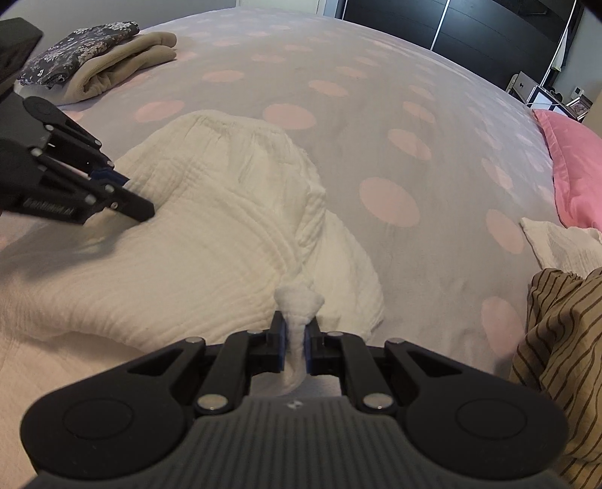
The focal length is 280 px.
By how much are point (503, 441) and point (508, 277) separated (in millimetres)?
306

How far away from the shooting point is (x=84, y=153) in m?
0.161

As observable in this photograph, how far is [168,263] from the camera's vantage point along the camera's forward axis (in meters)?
0.169

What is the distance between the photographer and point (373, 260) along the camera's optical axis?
0.245m

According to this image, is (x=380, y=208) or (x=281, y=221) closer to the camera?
(x=281, y=221)

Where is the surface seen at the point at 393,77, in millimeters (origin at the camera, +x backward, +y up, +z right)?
(-556, 421, 232)

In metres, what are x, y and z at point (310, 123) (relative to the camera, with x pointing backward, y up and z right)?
(-0.355, 0.175, 0.018)

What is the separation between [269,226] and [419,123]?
394mm

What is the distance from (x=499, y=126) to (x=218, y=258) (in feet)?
2.543

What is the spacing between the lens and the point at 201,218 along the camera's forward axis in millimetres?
187

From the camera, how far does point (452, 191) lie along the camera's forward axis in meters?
0.329

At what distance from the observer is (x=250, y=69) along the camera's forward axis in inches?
17.63

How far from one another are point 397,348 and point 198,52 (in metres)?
0.690

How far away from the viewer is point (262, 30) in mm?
670

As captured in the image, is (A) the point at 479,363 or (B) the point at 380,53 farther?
(B) the point at 380,53

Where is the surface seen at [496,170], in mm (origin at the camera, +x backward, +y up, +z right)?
(-399, 149, 357)

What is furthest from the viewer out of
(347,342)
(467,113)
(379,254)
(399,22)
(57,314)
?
(399,22)

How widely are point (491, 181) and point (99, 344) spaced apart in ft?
1.719

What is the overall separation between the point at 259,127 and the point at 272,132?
0.049 feet

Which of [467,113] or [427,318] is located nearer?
[427,318]

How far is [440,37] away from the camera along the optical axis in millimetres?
1441

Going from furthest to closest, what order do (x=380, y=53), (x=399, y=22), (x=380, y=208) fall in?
(x=399, y=22), (x=380, y=53), (x=380, y=208)

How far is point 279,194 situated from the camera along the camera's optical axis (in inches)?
8.18
